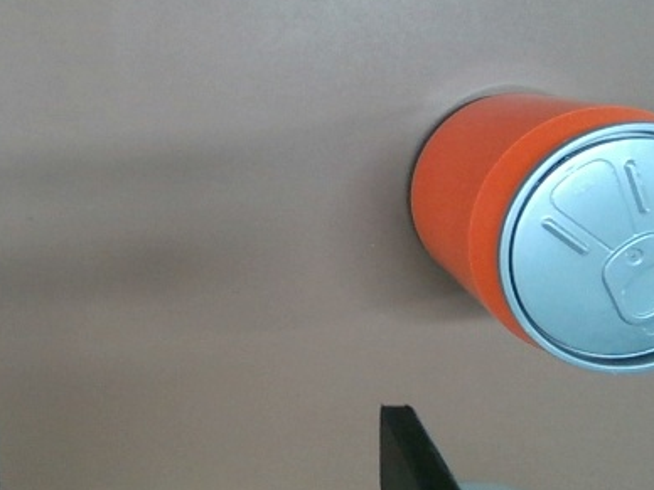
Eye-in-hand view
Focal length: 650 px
<question>Fingertips: closer than 220 mm to the orange can seen at (x=582, y=245)?</question>
<answer>no</answer>
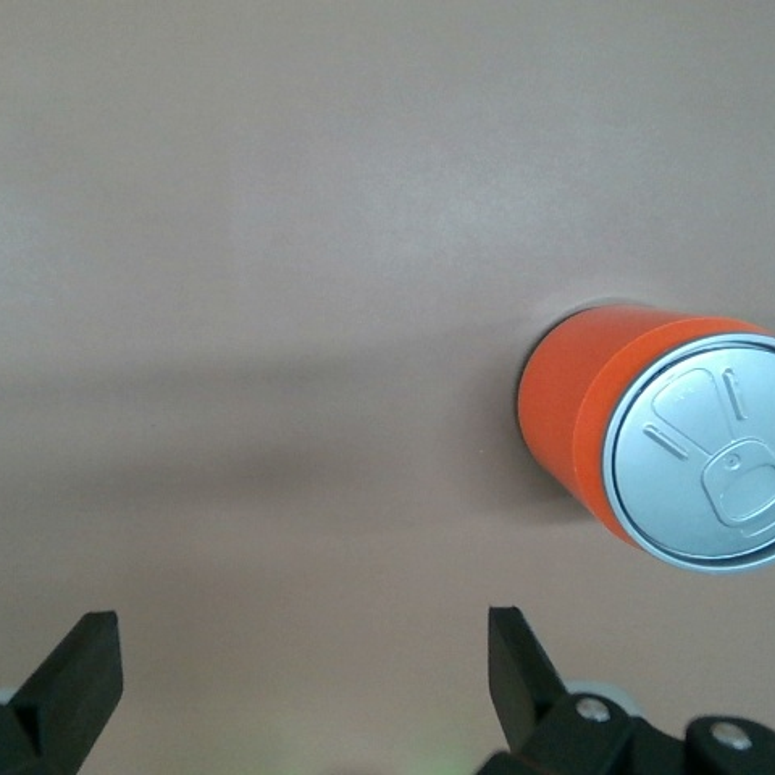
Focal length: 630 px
<question>Fingertips: closer than 150 mm to the can seen at (x=680, y=444)?</question>
<answer>no</answer>
